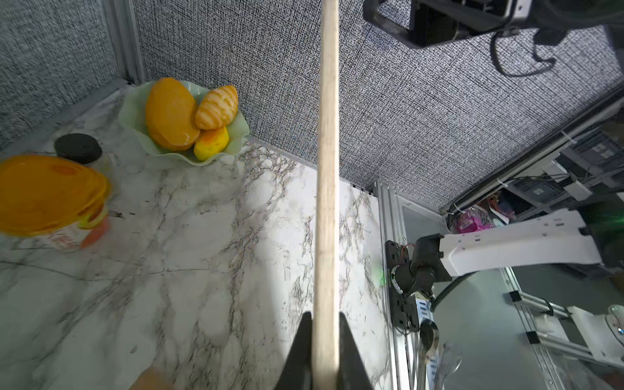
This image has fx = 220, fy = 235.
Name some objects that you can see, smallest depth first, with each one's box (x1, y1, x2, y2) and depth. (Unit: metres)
light green bowl: [118, 81, 250, 166], 0.397 m
orange mango: [146, 78, 200, 151], 0.412 m
striped bread roll: [195, 85, 238, 130], 0.439 m
metal spoon: [416, 319, 439, 390], 0.458 m
metal spoon: [435, 344, 462, 390], 0.478 m

